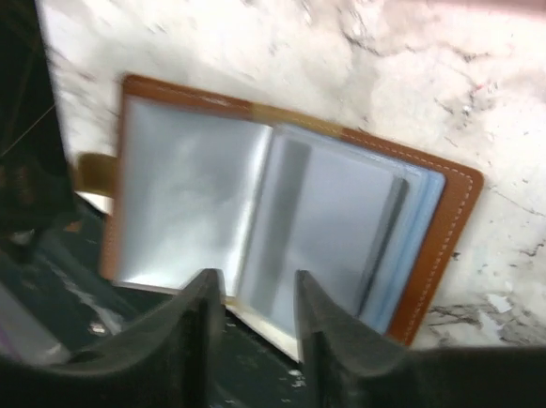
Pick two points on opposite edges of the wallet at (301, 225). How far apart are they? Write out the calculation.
Real span ~ 16.3 cm
Endpoints: (79, 161), (444, 267)
Span in pixels = sqrt((444 - 79)**2 + (267 - 161)**2) = 380 px
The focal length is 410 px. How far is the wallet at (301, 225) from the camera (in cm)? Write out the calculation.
Depth = focal length * real span / span in pixels = 410 * 16.3 / 380 = 17.6 cm
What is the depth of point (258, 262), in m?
0.195
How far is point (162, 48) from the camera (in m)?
0.209
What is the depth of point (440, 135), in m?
0.153
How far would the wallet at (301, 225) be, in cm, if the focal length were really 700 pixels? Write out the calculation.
Depth = focal length * real span / span in pixels = 700 * 16.3 / 380 = 30.0 cm
